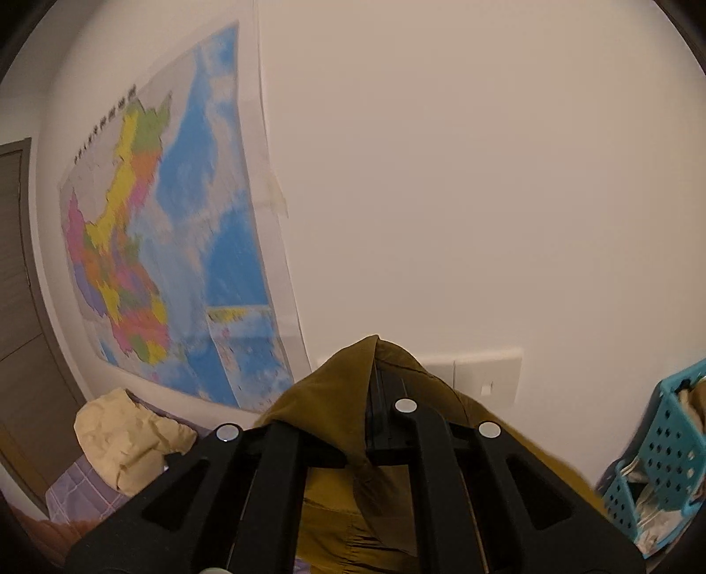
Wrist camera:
Input: Tell me the distance from the viewpoint to the olive-brown garment at <339, 397>. Give it in millimeters.
Output: 87 mm
Input: Does the pale wall at <486, 176> lie beyond 400 mm of the camera?
Output: no
Input: Now determine: the coloured map at <177, 247> or the surface at <233, 400>, which is farther from the camera?
Output: the surface at <233, 400>
Input: From the camera's point of view, is the white switch plate at <481, 375> or the surface at <126, 333> farther away?
Output: the surface at <126, 333>
